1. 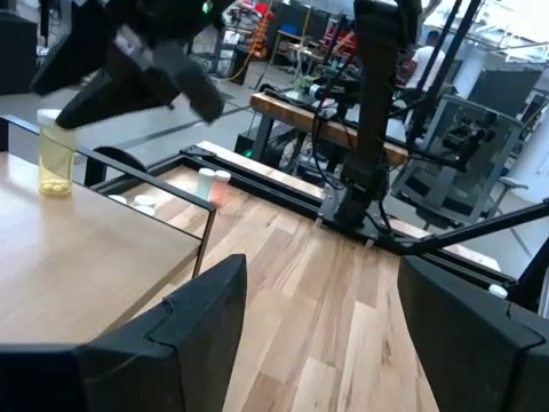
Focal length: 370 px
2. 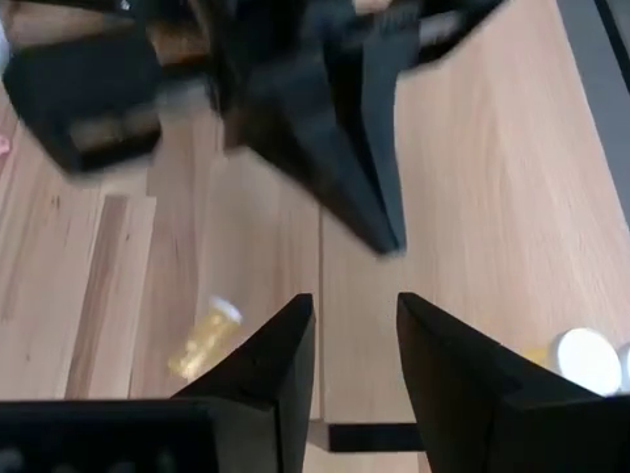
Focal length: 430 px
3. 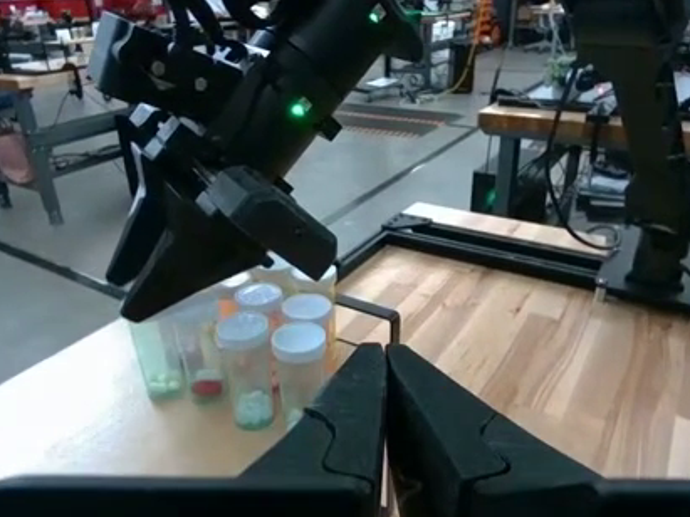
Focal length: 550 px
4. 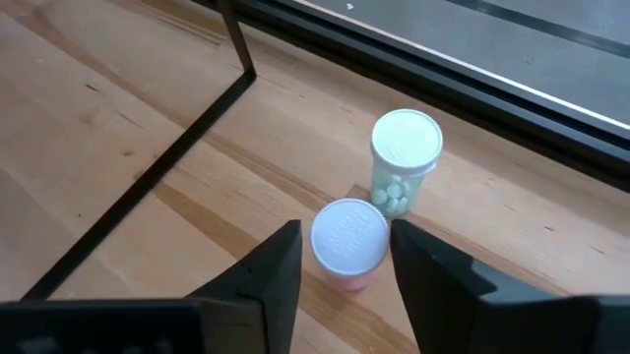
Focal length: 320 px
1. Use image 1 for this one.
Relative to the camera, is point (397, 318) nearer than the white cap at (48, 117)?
No.
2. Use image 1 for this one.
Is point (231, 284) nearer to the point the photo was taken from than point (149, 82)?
Yes.
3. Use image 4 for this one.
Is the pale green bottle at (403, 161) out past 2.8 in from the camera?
Yes.
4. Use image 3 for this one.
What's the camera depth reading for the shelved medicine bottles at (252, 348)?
Looks like 10.6 in.
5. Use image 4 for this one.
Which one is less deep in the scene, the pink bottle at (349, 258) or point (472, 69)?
It looks like the pink bottle at (349, 258) is nearer.
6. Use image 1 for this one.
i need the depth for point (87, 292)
Point (87, 292) sits about 8.9 in away.
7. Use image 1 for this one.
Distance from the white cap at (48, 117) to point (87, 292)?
Close to 5.2 in.
